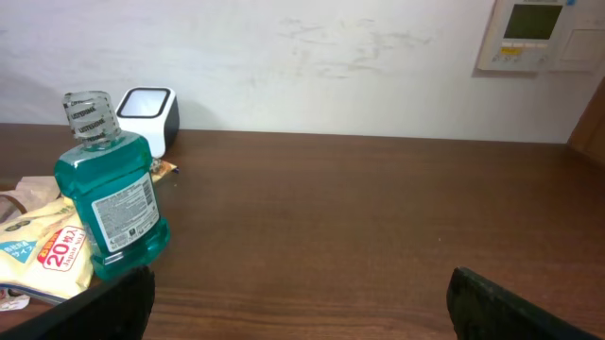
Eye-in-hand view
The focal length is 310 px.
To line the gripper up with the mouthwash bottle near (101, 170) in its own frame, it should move 16 centimetres to the left and 3 centimetres down.
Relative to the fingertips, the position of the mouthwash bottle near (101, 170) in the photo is higher.
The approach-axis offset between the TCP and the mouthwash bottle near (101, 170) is 15 centimetres.
